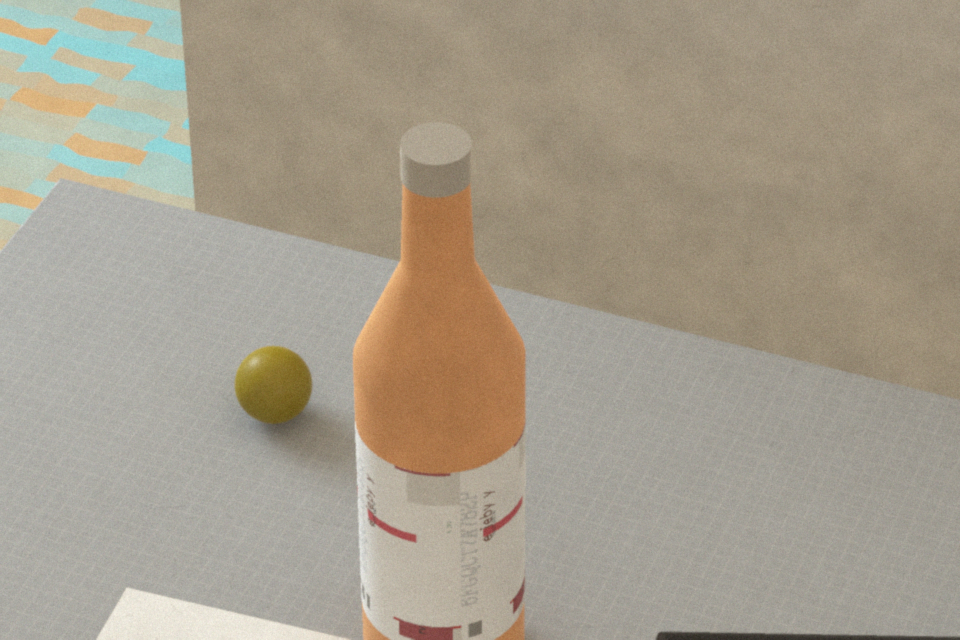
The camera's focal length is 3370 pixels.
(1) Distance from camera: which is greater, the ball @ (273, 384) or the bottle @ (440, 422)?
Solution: ball
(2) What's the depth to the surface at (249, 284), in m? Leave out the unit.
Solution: 1.82
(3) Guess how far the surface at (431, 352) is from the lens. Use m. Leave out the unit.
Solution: 1.44
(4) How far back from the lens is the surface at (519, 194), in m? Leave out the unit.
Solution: 2.01
